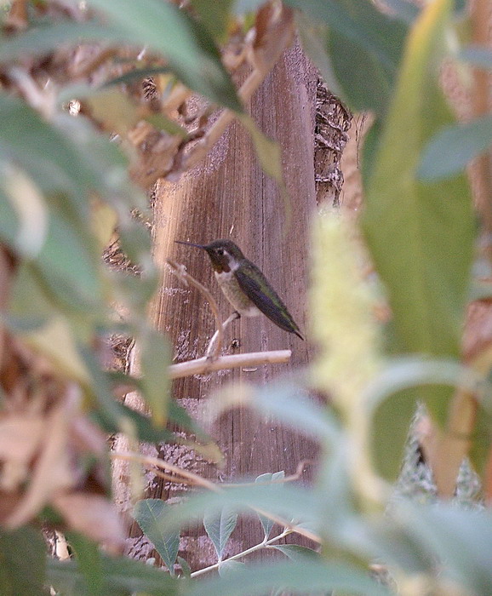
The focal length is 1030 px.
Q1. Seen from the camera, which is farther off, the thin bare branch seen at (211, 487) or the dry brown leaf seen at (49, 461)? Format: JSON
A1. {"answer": "thin bare branch"}

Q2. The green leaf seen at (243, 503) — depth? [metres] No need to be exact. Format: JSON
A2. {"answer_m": 0.46}

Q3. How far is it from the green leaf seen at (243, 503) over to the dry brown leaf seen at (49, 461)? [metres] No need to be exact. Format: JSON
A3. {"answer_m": 0.09}

